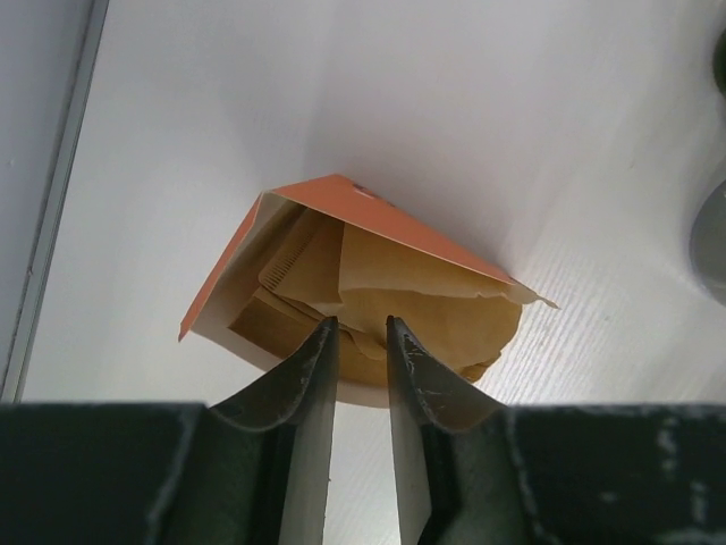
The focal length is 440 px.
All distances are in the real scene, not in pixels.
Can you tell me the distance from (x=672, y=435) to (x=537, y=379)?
0.258 meters

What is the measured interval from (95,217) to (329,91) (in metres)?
0.159

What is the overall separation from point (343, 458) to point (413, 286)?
0.181m

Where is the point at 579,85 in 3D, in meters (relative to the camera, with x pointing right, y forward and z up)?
(0.112, 0.231, 0.100)

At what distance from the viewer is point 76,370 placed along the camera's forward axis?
0.959 feet

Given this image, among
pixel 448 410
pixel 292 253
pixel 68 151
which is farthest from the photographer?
pixel 68 151

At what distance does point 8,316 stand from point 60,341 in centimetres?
3.7

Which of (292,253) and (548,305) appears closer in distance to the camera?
(292,253)

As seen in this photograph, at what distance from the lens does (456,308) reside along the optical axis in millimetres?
184

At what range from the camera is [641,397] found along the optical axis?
0.270 m

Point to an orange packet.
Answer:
[342,209]

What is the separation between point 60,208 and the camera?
26.8 centimetres

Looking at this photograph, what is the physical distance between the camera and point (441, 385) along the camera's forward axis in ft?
0.296

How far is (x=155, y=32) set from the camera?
23.7cm

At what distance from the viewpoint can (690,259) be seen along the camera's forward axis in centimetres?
24.8

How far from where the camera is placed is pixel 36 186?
266 millimetres

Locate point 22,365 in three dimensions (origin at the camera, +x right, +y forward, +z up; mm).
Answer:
(-232, 295, -60)

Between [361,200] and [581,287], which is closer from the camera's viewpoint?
[361,200]
